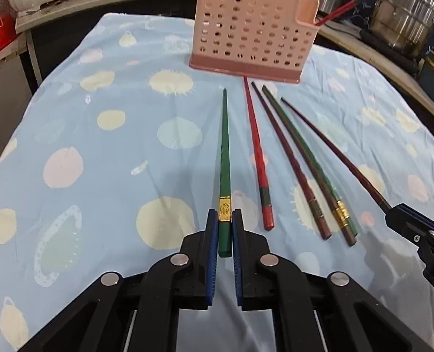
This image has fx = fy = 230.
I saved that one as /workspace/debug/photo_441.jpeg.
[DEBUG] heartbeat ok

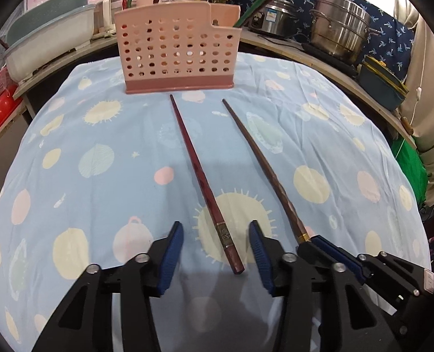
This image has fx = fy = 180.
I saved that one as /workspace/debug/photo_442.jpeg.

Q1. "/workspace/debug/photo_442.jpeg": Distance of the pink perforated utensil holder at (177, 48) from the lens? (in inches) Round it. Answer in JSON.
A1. {"result_in": 8}

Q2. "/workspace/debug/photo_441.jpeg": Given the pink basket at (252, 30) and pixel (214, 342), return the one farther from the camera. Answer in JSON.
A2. {"result": "pink basket at (252, 30)"}

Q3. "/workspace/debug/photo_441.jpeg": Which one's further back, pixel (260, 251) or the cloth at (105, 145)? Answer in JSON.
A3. {"result": "cloth at (105, 145)"}

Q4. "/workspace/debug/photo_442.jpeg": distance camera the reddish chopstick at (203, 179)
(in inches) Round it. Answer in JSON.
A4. {"result_in": 6}

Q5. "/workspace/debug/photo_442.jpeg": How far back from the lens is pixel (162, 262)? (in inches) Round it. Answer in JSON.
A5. {"result_in": 3}

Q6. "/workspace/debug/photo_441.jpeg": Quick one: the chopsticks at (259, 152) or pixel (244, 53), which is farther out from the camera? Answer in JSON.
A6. {"result": "pixel (244, 53)"}

